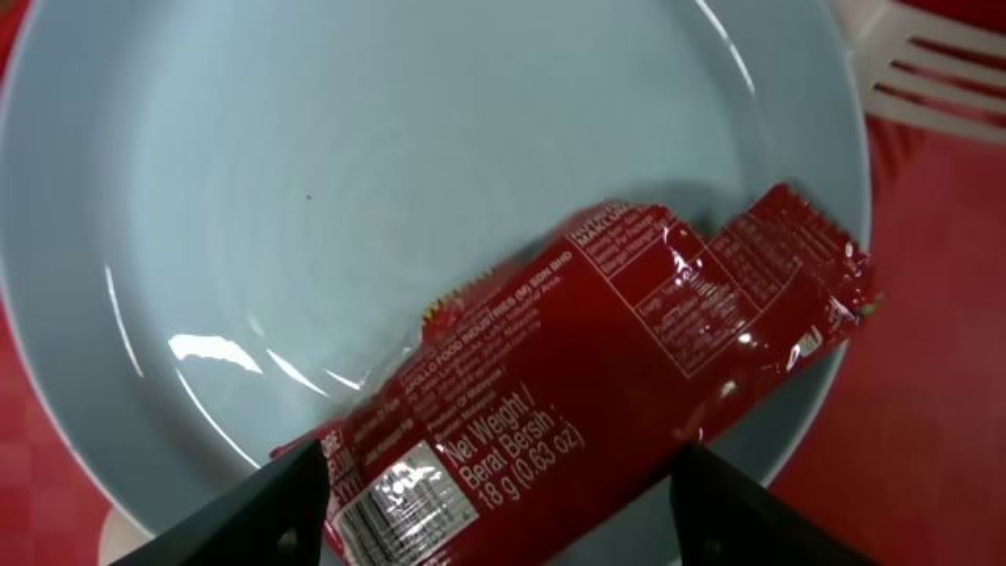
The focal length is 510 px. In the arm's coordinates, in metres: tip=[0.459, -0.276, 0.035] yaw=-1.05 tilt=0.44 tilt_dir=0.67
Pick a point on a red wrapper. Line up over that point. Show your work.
Red wrapper: at (599, 356)
Where the gripper would land: (499, 464)
Error right in the picture ≈ 0.018 m
Error up in the picture ≈ 0.021 m
Picture right, in the arm's axes = (cos(yaw), sin(yaw)) = (cos(-1.05), sin(-1.05)) = (0.498, -0.867)
Picture up, in the arm's axes = (-sin(yaw), cos(yaw)) = (0.867, 0.498)
Move = error right × picture right + error up × picture up = 0.018 × (0.498, -0.867) + 0.021 × (0.867, 0.498) = (0.027, -0.005) m
Target = tip + move = (0.459, -0.276) + (0.027, -0.005) = (0.486, -0.281) m
Distance to move = √(0.027² + (-0.005)²) = 0.027 m
Lined up before moving (within 0.02 m)? 0.027 ≥ 0.02, so no
